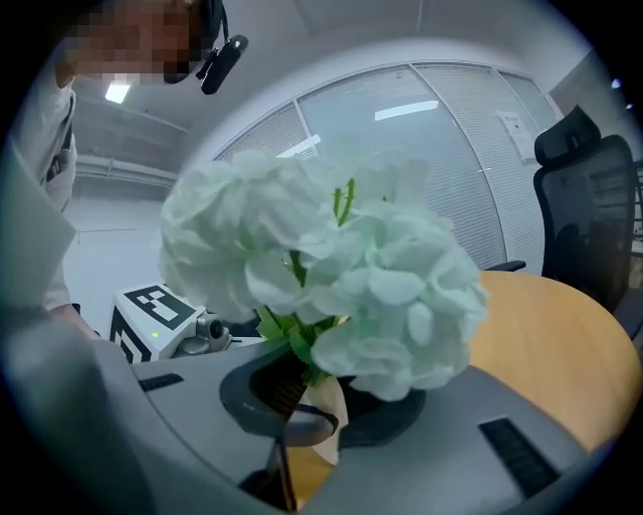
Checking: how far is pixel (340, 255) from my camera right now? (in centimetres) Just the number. 6.4
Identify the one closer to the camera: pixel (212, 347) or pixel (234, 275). pixel (234, 275)
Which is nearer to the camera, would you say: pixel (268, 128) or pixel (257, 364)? pixel (257, 364)
